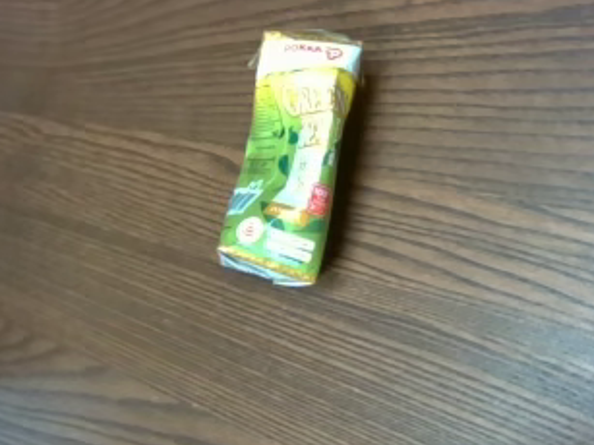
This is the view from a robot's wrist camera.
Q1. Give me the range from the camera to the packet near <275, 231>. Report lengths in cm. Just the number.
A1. 32.7

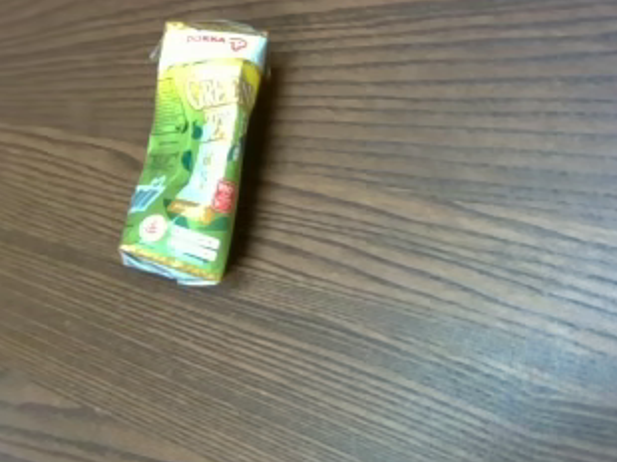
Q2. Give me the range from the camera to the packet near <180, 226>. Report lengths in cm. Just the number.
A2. 32.4

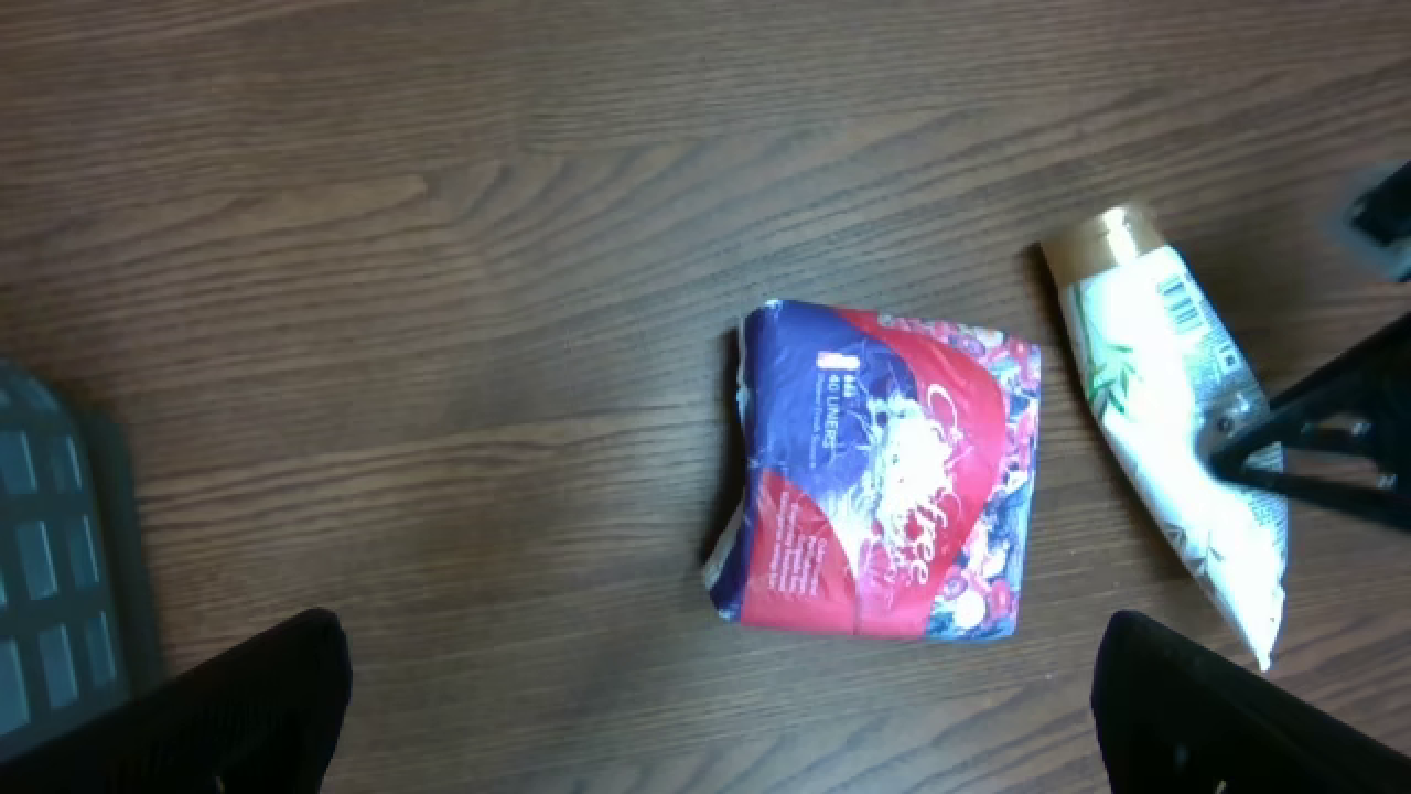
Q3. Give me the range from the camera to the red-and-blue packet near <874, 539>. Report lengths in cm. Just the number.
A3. 28.0

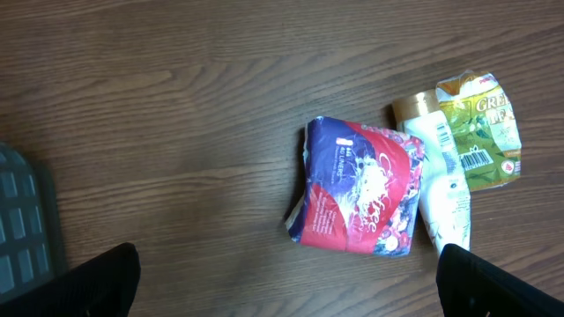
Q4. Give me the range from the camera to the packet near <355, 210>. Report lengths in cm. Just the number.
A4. 27.9

